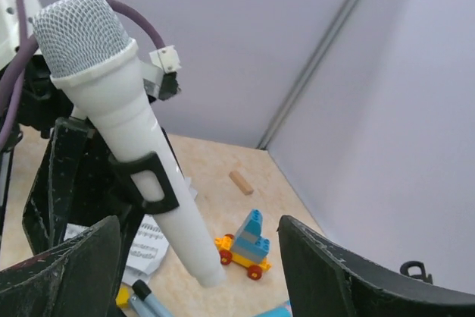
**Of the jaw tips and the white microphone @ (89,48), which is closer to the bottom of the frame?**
The jaw tips.

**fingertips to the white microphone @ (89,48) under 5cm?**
No.

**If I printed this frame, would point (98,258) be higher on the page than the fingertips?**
No.

